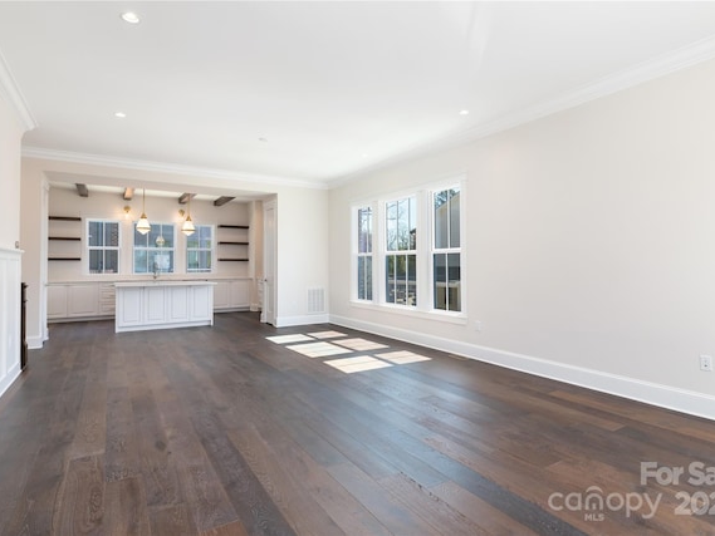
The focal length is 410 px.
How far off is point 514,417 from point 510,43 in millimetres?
2728

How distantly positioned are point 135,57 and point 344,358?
11.9 feet

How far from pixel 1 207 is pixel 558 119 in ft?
17.0

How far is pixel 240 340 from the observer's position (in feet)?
20.6

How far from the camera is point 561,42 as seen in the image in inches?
114

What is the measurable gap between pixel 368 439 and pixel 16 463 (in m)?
2.03

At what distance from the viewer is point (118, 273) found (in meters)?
9.59

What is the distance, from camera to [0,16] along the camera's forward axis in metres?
2.72

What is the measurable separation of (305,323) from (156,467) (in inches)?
219

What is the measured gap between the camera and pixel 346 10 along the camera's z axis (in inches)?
101

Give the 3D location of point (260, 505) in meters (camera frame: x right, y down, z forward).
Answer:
(-0.45, 1.11, 1.93)

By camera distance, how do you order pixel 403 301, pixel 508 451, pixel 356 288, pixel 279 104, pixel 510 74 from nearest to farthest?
pixel 508 451
pixel 510 74
pixel 279 104
pixel 403 301
pixel 356 288

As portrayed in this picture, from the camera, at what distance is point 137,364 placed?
4762mm

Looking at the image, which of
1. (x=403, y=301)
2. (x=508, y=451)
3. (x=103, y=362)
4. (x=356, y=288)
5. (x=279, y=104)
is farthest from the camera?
(x=356, y=288)

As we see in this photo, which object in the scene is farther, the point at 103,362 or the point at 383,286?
the point at 383,286

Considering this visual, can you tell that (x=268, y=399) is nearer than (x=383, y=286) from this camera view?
Yes

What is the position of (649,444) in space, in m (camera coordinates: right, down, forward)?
(1.83, 1.11, 2.51)

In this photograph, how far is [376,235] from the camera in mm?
6674

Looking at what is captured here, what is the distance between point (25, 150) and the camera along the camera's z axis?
5.55 meters

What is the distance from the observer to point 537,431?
2.72m

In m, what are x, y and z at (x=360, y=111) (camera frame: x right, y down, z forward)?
(0.03, -1.63, 4.22)

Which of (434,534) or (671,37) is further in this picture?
(671,37)

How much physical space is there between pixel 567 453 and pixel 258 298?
9.17 meters
